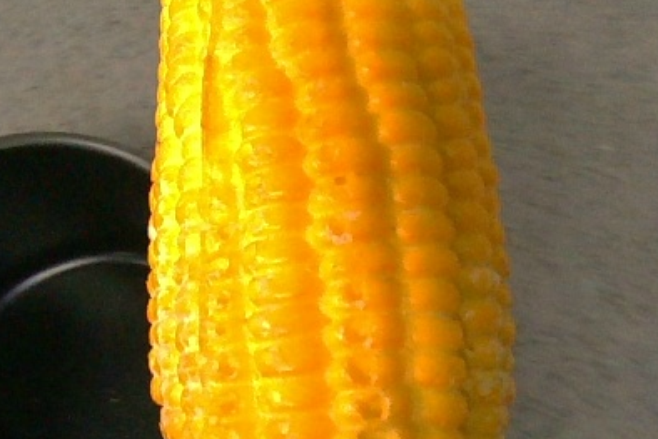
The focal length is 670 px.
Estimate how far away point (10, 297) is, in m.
0.29
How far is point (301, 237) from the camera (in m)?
0.07
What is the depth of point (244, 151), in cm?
7.4
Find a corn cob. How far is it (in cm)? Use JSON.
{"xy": [326, 294], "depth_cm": 7.0}
